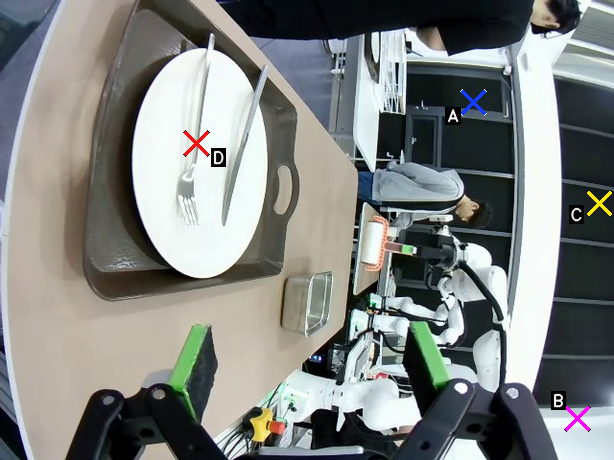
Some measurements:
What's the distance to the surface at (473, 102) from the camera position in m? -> 4.15
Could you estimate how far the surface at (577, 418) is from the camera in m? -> 3.06
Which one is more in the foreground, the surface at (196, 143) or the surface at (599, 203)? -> surface at (196, 143)
